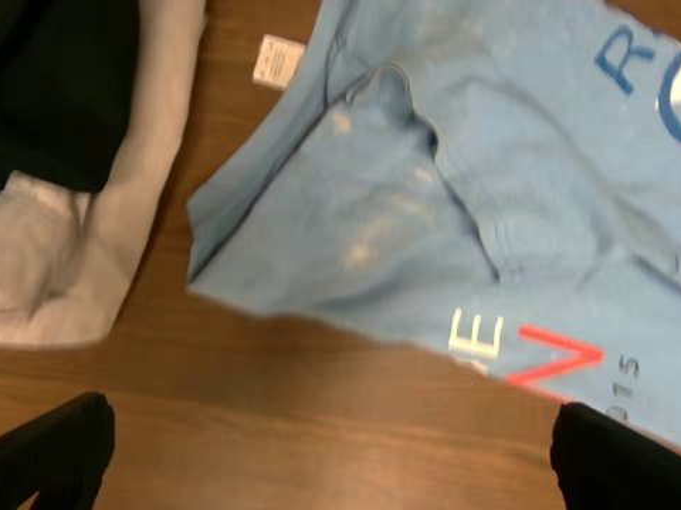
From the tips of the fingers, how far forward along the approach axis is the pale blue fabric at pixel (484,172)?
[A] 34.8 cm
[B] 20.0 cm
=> [B] 20.0 cm
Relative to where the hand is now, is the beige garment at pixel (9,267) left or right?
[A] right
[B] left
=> [B] left
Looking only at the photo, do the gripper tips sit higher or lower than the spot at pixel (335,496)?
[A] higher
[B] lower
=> [A] higher
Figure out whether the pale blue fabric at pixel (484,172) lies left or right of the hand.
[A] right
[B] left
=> [A] right
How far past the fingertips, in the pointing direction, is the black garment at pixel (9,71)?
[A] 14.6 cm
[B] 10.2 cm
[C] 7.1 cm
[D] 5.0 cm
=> [B] 10.2 cm
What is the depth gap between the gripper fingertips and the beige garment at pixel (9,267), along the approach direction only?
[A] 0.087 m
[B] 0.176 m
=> [A] 0.087 m
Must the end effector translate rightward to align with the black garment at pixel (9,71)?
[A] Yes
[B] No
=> [B] No
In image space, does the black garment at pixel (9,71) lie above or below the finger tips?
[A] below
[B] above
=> [B] above
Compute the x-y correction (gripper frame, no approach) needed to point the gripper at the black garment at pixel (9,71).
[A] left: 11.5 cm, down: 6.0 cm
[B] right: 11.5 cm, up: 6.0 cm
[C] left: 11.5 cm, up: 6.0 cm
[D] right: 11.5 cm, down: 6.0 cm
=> [C] left: 11.5 cm, up: 6.0 cm
